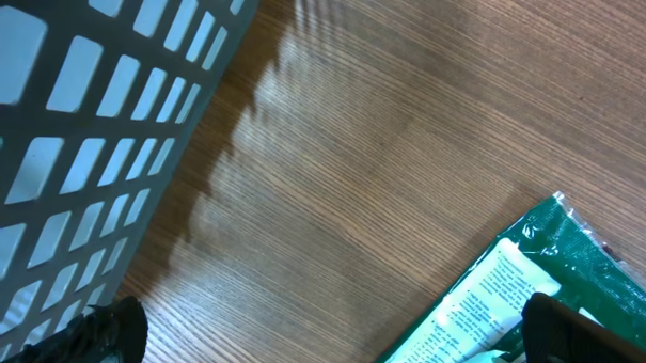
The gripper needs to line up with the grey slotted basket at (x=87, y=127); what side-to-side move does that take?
Close to 10.7 centimetres to the left.
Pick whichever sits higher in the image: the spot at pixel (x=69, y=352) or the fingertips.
The fingertips are higher in the image.
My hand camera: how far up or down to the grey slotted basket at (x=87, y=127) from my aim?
You need 3.3 centimetres up.
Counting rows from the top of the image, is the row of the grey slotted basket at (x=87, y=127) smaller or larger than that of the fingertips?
The row number is smaller for the grey slotted basket at (x=87, y=127).
